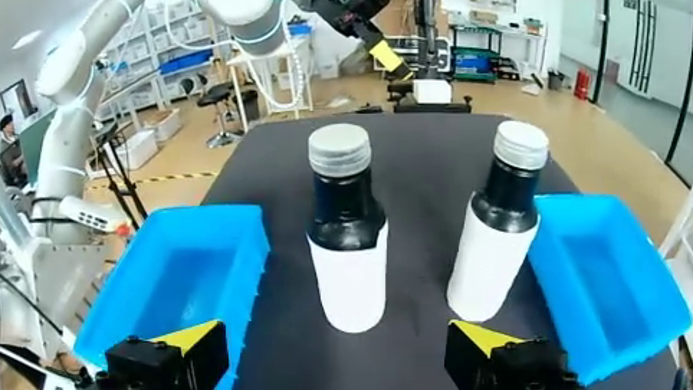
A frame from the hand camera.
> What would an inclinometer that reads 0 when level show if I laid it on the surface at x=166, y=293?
~3°
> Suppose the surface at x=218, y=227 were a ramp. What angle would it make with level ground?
~83°
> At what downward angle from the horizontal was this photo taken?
~37°
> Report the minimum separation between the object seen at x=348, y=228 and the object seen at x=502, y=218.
~6.6 centimeters
